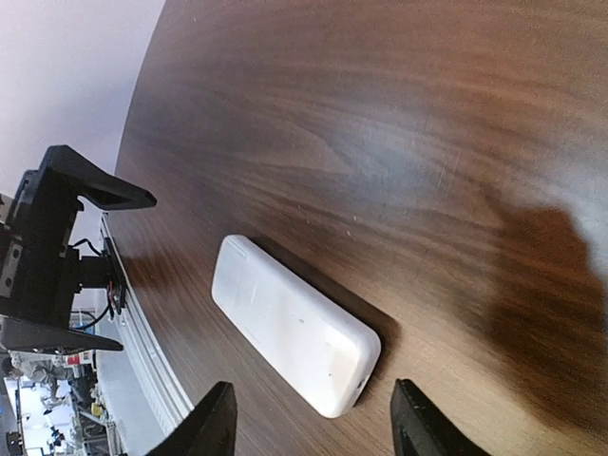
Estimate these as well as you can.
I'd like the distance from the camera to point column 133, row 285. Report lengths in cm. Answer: 44.6
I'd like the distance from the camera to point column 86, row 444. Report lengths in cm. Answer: 209.5
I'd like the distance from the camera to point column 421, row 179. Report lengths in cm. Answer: 13.8
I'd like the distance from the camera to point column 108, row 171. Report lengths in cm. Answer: 62.7
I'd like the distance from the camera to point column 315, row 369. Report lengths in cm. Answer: 15.0
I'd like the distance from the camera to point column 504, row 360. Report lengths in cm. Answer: 10.5
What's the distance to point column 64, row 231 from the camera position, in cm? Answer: 18.8
